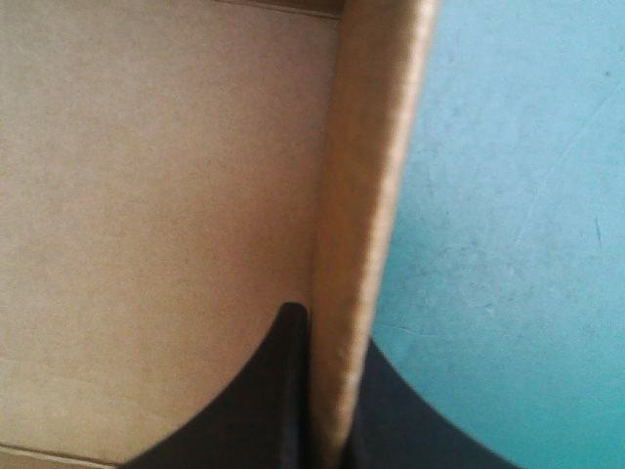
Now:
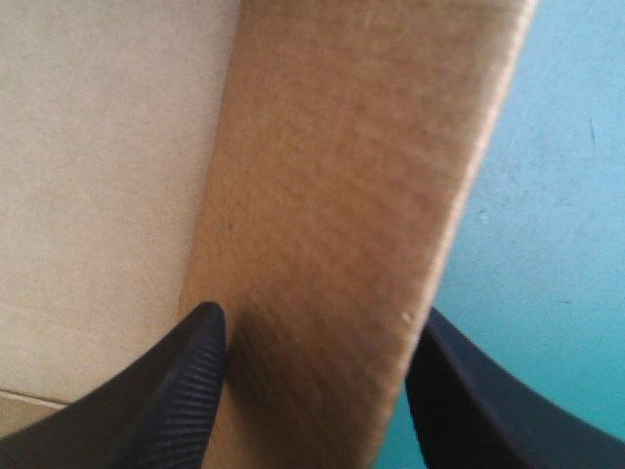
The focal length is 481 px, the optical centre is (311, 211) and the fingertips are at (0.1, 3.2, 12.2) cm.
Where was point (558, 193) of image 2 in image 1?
[564, 290]
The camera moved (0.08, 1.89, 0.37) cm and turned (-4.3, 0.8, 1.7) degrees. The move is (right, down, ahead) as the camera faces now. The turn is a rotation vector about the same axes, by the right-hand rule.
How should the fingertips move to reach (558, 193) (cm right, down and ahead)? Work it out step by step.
Same point in image 1: (564, 290)
Lens distortion: small
With the camera's turn undone = (564, 290) rotated by (4.3, -0.8, -1.7) degrees = (555, 246)
Shift in y = 246 - 193 = 53 px
Pixels from centre = 246 - 211 = 35 px
Depth = (focal length * move down - pixels from centre * move ahead) / shift = (481 * 1.89 - 35 * 0.37) / 53 = (909.09 - 12.95) / 53 = 896.14 / 53 = 16.9 cm
Right of the camera = (x - centre x) * depth / focal length = (558 - 311) * 16.9 / 481 = 8.7 cm
Down from the camera = (y - centre y) * depth / focal length = (193 - 211) * 16.9 / 481 = -0.6 cm
Offset = (right, down, depth) - fingertips = (8.7, -0.6, 16.9) - (0.1, 3.2, 12.2) = (8.6, -3.8, 4.7) cm
Would closing now pinch that exact spot? no
